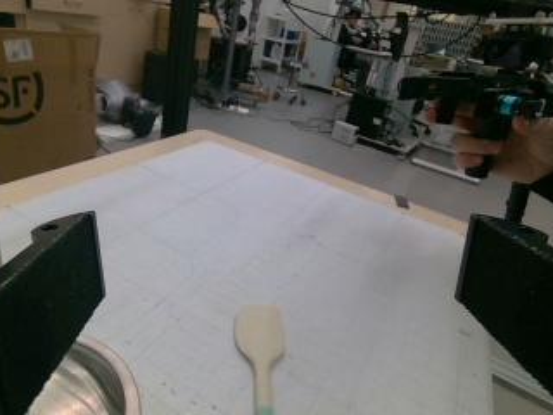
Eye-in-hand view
Input: which one is more distant the spatula blade at pixel (261,334) or pixel (56,37)
Output: pixel (56,37)
Input: Does pixel (87,120) fall at a range of less than 140 inches from the camera?
Output: yes
Input: What distance separates pixel (325,147) from the camera?
Output: 125.0 inches
Input: For this image, determine the depth of pixel (358,274).
Output: 17.4 inches
Input: how far is it the spatula blade at pixel (261,334) to pixel (87,120)
Output: 72.0 inches
Input: Range to pixel (173,363)?
Output: 10.9 inches
